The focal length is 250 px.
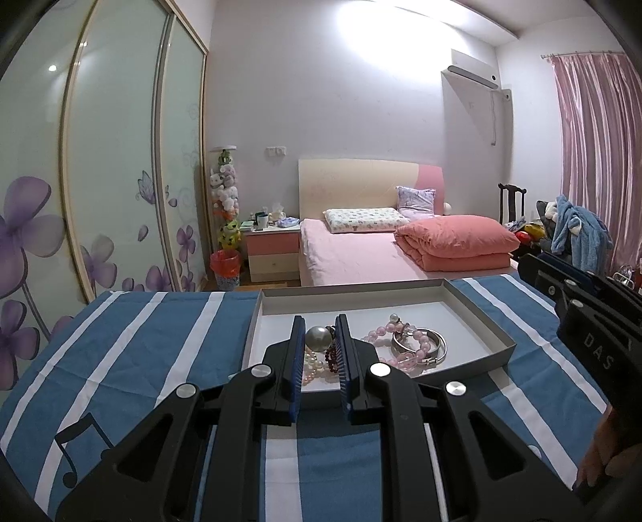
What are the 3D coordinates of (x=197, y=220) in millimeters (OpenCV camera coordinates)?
(-1040, -340, 1898)

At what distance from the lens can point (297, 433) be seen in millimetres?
186

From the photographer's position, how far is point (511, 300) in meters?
0.382

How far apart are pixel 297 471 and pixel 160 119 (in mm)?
1665

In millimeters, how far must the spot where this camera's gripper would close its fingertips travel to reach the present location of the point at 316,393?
108

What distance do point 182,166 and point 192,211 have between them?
0.387 meters

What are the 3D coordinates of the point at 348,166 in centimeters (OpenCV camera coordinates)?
(25.3, -85.3, 212.1)

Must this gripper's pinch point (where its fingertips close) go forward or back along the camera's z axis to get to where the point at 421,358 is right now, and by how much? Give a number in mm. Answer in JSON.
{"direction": "forward", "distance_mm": 124}

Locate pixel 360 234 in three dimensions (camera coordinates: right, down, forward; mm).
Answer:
(304, -196, 1843)

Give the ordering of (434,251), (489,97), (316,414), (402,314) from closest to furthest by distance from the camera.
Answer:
(316,414), (402,314), (434,251), (489,97)

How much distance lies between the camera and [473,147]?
2.231 meters

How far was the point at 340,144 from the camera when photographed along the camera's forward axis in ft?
6.866

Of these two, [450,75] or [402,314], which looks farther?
[450,75]

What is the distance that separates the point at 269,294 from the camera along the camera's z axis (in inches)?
15.10

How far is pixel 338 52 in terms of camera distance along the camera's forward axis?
1.753 m

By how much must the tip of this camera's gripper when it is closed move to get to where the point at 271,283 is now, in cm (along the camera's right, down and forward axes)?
(-40.5, 15.4, 192.3)

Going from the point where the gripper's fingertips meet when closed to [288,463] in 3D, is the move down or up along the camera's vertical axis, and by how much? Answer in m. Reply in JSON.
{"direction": "down", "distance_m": 0.135}

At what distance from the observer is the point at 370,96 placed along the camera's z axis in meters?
1.955

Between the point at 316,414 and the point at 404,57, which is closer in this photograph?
the point at 316,414

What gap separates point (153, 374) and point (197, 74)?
2.345 metres

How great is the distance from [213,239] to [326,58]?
6.715 feet

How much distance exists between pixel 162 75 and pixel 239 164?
3.742 ft

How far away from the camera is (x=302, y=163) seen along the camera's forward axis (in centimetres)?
207.0

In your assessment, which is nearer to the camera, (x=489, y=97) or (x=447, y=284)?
(x=447, y=284)

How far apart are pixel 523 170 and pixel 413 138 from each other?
149.8 centimetres

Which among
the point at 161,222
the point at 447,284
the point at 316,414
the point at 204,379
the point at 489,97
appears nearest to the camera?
the point at 316,414

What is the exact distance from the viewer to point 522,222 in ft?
6.133
